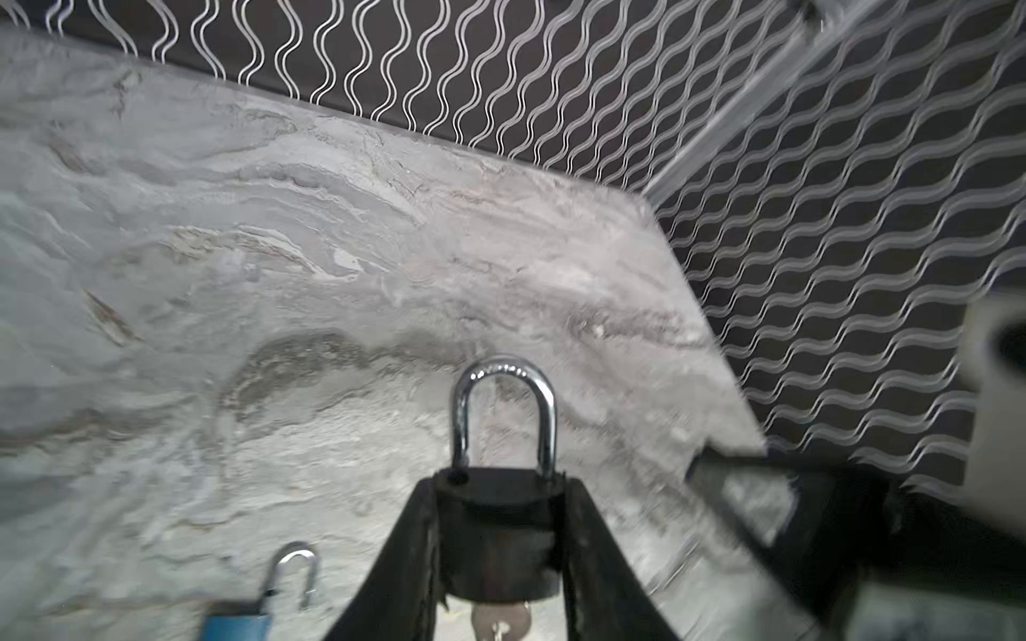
[request] width of the dark padlock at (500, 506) more than 6 centimeters? Return JSON.
[reply] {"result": false}
[request] To be centred horizontally in the shot, must the blue lock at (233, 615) move to the right or to the left? Return JSON.
[reply] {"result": "right"}
[request] Suppose the blue lock doesn't move. Would the silver key have to travel farther from the camera or closer to the camera to reach it? Return JSON.
[reply] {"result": "farther"}
[request] From the camera's view, to reach the dark padlock, which way must the blue lock travel horizontally? Return JSON.
[reply] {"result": "right"}
